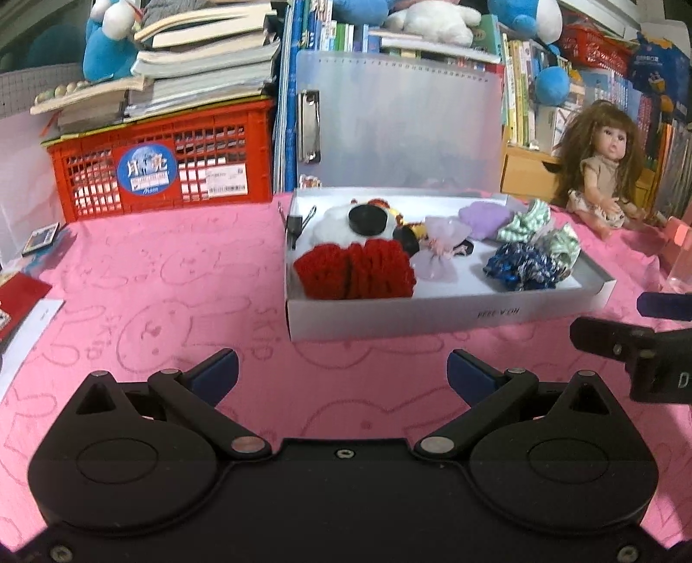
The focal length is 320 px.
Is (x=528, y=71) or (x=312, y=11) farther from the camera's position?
(x=528, y=71)

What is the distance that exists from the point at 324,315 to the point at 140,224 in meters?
0.333

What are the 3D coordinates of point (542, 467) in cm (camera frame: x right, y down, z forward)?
(3.8, 3.8, 4.6)

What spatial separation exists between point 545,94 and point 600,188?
0.196 meters

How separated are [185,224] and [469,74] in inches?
18.19

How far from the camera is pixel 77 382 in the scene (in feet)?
0.520

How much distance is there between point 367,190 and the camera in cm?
39.0

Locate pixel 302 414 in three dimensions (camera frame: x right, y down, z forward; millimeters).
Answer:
(-23, 79, 167)

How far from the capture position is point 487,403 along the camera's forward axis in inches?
2.90

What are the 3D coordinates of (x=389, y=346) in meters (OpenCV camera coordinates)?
(0.030, 0.049, 0.213)

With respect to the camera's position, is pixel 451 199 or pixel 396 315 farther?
pixel 451 199

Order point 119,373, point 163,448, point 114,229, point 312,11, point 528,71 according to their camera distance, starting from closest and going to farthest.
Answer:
point 163,448
point 119,373
point 312,11
point 114,229
point 528,71

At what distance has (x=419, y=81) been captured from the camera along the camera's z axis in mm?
398

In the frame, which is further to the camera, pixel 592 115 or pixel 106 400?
pixel 592 115

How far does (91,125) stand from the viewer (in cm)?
33.7

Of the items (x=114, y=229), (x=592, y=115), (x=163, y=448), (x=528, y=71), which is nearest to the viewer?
(x=163, y=448)

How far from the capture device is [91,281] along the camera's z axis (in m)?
0.260

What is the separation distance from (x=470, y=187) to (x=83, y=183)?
2.059 feet

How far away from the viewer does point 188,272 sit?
0.922 feet

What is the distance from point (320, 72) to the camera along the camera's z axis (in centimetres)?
36.9

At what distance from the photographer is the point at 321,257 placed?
0.234 metres

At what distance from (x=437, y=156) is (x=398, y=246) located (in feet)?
0.953
